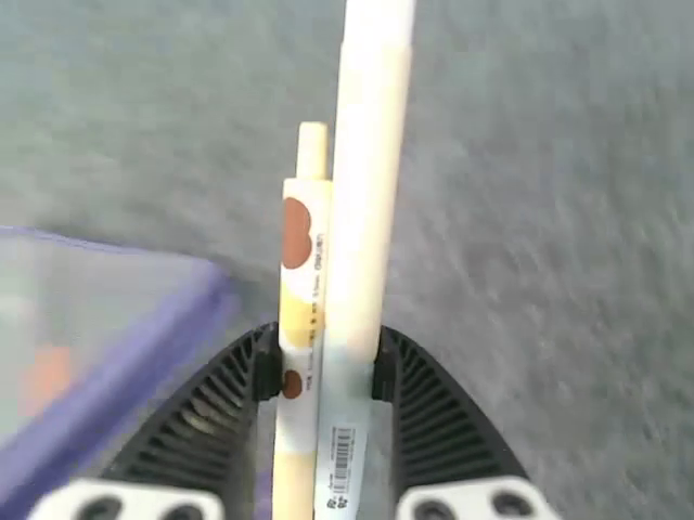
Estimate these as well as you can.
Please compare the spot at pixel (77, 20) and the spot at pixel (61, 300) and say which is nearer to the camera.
The spot at pixel (61, 300).
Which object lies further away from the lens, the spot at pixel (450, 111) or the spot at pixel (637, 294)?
The spot at pixel (450, 111).
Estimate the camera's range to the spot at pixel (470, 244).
Around 230 millimeters.
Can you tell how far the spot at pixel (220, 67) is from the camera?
Around 278 millimeters.
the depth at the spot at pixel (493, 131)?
Around 242 millimeters.
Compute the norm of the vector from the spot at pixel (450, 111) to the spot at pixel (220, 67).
Around 132 millimeters.
